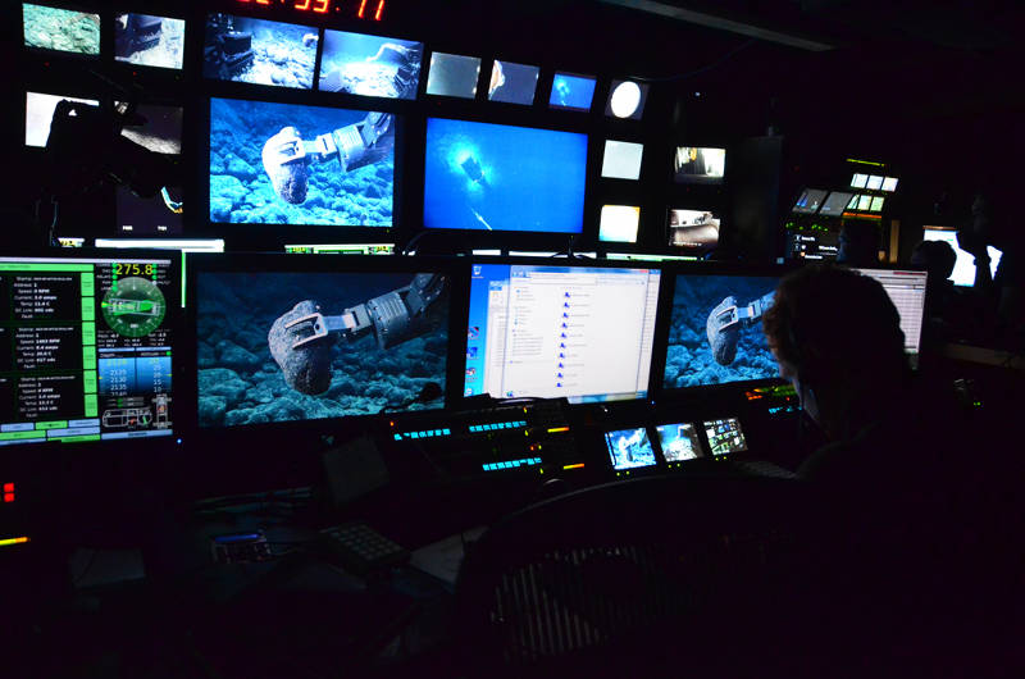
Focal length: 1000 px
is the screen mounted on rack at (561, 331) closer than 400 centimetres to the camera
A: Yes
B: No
A: Yes
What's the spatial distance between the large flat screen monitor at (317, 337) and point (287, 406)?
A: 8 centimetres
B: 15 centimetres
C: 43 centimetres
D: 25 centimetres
B: 15 centimetres
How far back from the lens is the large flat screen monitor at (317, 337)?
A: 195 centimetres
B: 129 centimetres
A: 195 centimetres
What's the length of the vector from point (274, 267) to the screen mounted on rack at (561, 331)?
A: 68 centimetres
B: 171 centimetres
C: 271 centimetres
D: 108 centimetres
A: 68 centimetres
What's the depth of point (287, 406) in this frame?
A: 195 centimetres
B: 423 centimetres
A: 195 centimetres
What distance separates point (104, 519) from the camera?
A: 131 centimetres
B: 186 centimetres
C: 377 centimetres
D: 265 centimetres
B: 186 centimetres
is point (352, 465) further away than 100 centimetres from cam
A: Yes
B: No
A: Yes
